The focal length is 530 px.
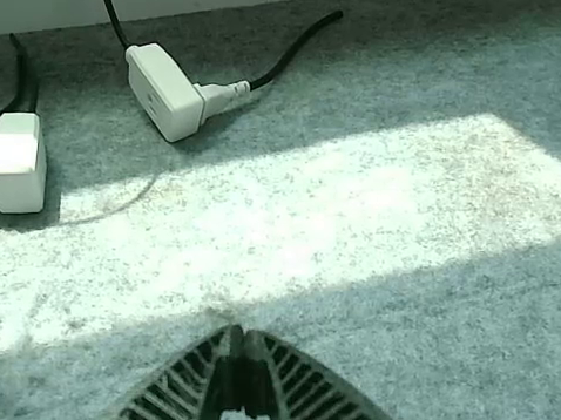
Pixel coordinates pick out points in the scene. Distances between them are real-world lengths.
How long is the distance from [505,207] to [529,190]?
0.066 ft

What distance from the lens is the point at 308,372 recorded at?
10.6 centimetres

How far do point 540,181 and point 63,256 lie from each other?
0.796 feet

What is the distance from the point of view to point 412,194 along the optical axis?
273 mm

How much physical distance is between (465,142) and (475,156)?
1.3cm

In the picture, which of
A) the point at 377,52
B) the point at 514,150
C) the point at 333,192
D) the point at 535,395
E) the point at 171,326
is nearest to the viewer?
the point at 535,395

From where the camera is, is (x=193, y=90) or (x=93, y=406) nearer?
(x=93, y=406)

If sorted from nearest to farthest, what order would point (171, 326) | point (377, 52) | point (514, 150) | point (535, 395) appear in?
point (535, 395), point (171, 326), point (514, 150), point (377, 52)

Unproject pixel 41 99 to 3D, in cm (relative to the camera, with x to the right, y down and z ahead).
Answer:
(-15.0, -6.9, 34.0)

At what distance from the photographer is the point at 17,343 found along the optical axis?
216 mm

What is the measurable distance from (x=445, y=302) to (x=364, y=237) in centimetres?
4.9

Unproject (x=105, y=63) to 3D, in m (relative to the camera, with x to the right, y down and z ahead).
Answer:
(-0.119, -0.099, 0.368)

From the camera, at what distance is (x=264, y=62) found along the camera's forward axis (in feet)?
1.204

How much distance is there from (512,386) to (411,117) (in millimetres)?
173

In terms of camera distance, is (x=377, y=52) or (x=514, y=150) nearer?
(x=514, y=150)

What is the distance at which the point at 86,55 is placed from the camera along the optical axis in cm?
37.6

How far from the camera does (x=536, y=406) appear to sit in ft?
0.631

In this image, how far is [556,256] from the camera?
0.243 m

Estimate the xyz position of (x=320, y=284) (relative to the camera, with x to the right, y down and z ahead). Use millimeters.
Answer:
(18, 33, 233)

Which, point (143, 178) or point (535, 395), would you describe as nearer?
point (535, 395)

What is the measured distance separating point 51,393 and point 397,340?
0.447 feet

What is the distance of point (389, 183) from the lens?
279mm

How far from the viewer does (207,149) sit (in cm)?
30.2
